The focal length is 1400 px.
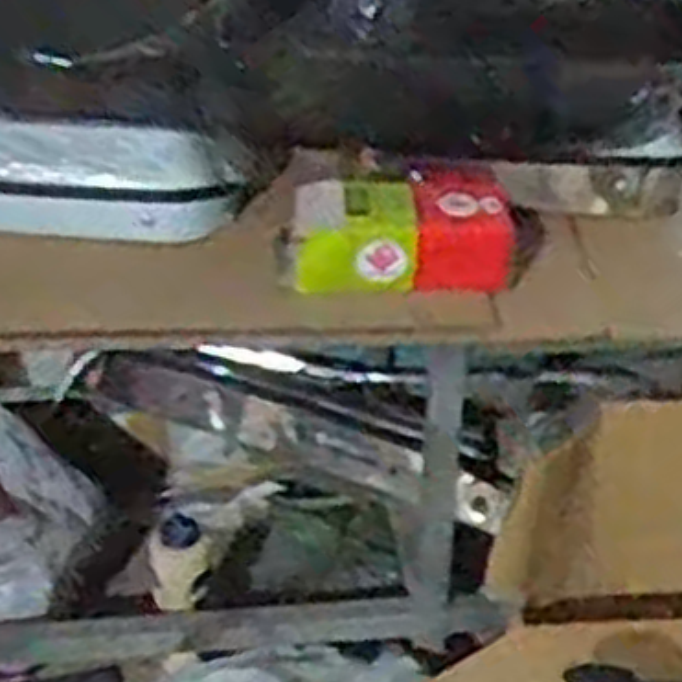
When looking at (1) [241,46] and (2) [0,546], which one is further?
(2) [0,546]

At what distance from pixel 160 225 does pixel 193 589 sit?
1.869ft

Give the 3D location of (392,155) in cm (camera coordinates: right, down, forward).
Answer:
(4.1, -14.5, 111.2)

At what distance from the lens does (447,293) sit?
1.044 metres

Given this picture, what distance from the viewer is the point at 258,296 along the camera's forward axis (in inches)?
40.62

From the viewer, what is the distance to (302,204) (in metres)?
1.080

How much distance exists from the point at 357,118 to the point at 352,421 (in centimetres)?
66.6

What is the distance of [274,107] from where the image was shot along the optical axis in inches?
41.72

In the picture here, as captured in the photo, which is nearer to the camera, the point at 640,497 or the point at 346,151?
the point at 346,151

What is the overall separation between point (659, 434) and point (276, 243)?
43.4cm

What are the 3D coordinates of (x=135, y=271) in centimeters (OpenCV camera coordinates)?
(-15.1, -5.1, 104.6)

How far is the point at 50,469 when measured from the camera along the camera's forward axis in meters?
1.583

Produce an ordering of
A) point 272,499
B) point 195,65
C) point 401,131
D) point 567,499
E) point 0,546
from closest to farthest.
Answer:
point 195,65
point 401,131
point 567,499
point 0,546
point 272,499

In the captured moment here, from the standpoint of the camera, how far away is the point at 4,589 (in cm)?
147.8

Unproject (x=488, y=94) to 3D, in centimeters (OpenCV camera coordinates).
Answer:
(11.5, -19.1, 109.9)

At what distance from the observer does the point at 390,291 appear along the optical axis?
1.036 m

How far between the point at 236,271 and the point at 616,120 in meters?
0.329

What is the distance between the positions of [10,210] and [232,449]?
79.6 centimetres

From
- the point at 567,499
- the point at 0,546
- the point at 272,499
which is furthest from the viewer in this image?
the point at 272,499

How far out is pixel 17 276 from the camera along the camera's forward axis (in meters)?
1.044

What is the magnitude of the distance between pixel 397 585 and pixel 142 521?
1.180ft

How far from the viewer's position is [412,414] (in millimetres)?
1724
